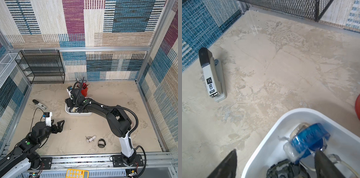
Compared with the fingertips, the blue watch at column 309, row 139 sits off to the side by four centimetres to the right.
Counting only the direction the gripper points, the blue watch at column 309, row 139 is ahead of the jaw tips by four centimetres.
